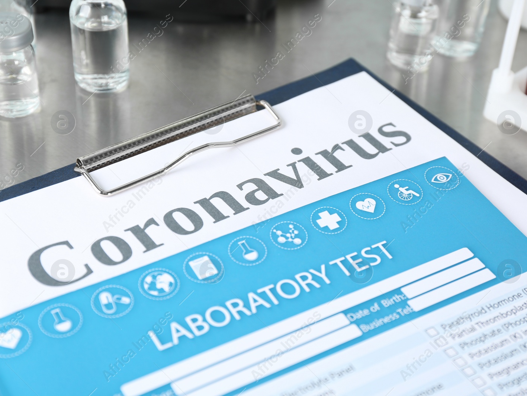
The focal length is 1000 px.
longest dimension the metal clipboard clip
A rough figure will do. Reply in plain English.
The object referred to as the metal clipboard clip is roughly 9 cm long.
